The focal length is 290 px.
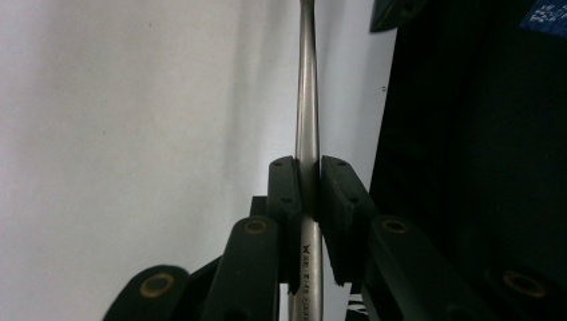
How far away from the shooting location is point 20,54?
143mm

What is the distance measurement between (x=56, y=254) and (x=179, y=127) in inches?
3.57

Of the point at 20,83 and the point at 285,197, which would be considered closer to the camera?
the point at 285,197

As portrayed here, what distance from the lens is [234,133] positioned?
0.506 ft

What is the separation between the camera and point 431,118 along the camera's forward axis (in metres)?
0.212

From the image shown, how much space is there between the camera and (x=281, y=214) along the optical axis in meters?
0.073

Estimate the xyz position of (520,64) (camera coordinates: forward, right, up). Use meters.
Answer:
(0.184, 0.152, 0.061)

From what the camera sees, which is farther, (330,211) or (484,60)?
(484,60)

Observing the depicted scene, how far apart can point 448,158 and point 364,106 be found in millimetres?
92

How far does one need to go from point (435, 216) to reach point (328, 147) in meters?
0.112

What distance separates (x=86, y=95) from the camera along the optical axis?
14.7 cm

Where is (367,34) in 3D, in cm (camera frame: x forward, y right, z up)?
(15.9, 4.6, 7.0)

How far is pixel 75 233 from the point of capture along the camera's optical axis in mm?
148

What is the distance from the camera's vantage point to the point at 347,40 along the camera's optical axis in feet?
0.518

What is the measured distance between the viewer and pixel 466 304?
0.047 m

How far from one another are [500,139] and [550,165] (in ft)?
0.093

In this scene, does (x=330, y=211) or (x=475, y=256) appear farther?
(x=475, y=256)

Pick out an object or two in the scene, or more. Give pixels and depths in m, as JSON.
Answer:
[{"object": "metal fork", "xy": [308, 100], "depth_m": 0.095}]
